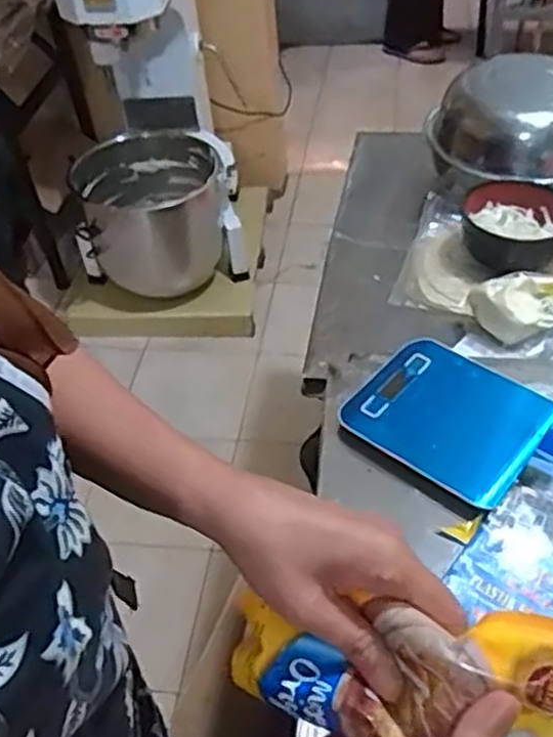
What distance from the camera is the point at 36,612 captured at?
0.236m

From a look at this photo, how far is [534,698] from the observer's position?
0.300 m

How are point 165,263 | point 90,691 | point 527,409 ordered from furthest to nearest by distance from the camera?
point 165,263, point 527,409, point 90,691

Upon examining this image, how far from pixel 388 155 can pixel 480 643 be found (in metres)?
2.085

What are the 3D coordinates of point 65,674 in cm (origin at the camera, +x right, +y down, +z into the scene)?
(-6.9, 10.0, 24.5)

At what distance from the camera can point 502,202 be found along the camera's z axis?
102.2 centimetres

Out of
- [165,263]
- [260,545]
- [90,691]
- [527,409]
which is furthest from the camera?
[165,263]

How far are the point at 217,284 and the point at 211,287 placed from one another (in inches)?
0.76

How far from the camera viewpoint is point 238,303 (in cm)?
210.3

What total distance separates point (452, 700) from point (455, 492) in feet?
1.073

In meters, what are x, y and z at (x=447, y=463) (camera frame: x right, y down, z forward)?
(0.148, 0.082, 0.651)

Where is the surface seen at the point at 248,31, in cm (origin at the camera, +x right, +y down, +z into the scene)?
(-7.9, -98.2, 229.8)

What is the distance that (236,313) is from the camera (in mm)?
2095

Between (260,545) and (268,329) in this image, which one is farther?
(268,329)

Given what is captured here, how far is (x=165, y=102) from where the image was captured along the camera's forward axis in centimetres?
206.4

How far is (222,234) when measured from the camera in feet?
6.825

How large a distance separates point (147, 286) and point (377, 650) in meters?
1.717

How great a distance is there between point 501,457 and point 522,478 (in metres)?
0.035

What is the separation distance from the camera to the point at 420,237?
105.2cm

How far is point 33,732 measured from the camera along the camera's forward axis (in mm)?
238

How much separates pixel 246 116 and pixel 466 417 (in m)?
1.896

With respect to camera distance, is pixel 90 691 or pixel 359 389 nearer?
pixel 90 691
